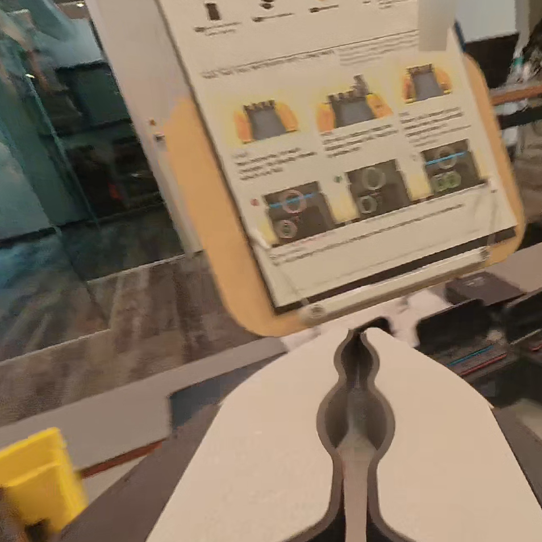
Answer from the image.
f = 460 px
(1) Do you think the spot at pixel column 41, row 88 or the wooden stand @ column 223, row 257 is closer to the camera? Tell me briefly.
Solution: The wooden stand @ column 223, row 257.
(2) Need the closer of the chargers @ column 524, row 352 and the spot at pixel column 506, row 43 to the camera. Tell me briefly.
Solution: The chargers @ column 524, row 352, it seems.
(3) Measure how far the spot at pixel column 424, row 140 and the wooden stand @ column 223, row 257 are from each other. In centimeters, please. Tell me briefly.
Solution: 24.3 centimetres
(4) What depth would a depth sensor at the camera report for the spot at pixel column 236, row 171, in centimeters? Tell me briefly.
Solution: 47.4 centimetres, roughly.
(5) What is the distance between the camera and the spot at pixel column 424, row 140, in centimeters? Answer in a sentence.
Solution: The spot at pixel column 424, row 140 sits about 49.7 centimetres away.
(6) Is the spot at pixel column 175, row 71 nearer than 200 centimetres to the camera or not? (Y/N)
Solution: N
